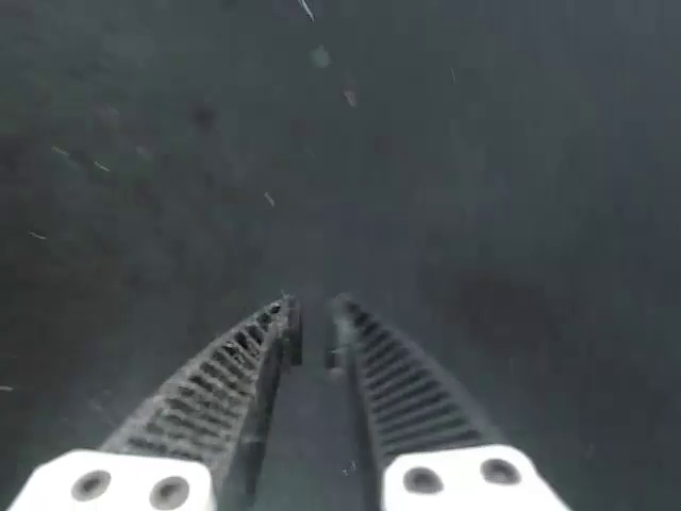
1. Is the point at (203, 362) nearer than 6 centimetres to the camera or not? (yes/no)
No
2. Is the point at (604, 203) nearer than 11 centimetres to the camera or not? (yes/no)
No
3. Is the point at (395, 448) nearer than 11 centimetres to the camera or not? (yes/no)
Yes
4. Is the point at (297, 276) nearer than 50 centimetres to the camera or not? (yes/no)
Yes
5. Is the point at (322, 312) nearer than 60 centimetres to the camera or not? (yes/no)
Yes
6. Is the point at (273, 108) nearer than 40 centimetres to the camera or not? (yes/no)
Yes
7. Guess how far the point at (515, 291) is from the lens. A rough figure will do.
Approx. 26 centimetres
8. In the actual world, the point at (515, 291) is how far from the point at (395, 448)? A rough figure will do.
Approx. 20 centimetres
